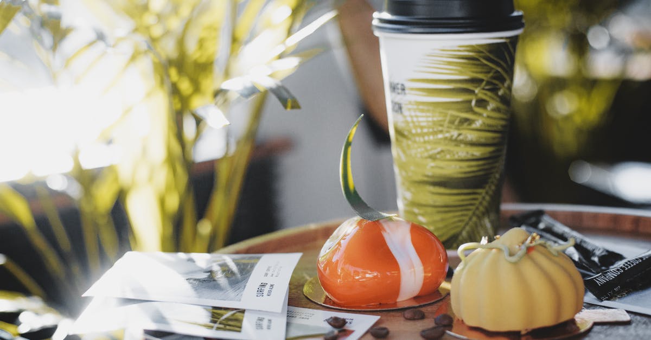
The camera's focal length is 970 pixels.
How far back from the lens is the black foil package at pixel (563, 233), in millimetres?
About 540 millimeters
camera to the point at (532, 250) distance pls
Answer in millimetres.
About 438 millimeters
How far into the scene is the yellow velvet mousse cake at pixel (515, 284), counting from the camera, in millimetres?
About 425 millimeters
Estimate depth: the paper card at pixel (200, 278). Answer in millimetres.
About 483 millimeters
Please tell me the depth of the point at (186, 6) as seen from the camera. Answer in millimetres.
About 616 millimeters
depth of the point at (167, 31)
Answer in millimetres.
About 600 millimeters
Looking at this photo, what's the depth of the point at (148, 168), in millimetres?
About 605 millimeters
